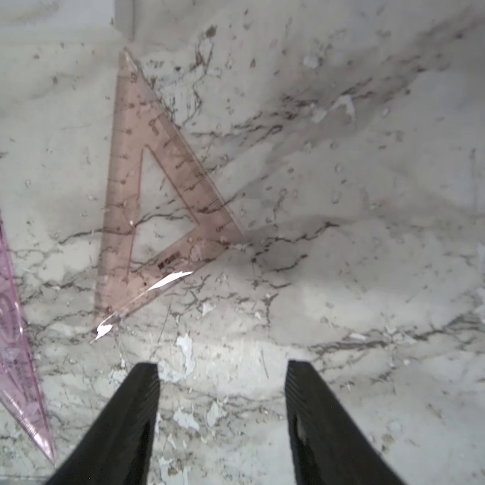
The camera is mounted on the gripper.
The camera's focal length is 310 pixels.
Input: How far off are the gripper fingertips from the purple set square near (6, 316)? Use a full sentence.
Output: Distance from the claw tips to the purple set square near (6, 316) is estimated at 0.118 m.
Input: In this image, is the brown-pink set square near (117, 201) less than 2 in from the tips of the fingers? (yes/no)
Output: No.
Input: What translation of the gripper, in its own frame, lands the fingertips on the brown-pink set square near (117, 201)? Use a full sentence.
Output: In the end effector's own frame, reaching the brown-pink set square near (117, 201) takes a move of 0.043 m to the left, 0.030 m up and 0.059 m forward.
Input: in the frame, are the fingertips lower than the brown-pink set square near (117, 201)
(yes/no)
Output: Yes.
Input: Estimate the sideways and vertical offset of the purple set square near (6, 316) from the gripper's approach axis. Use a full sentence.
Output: In the end effector's frame, pointing the fingers straight at the purple set square near (6, 316) calls for a shift of 0.104 m to the left and 0.025 m down.
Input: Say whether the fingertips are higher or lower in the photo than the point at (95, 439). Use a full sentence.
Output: The fingertips are higher in the photo.
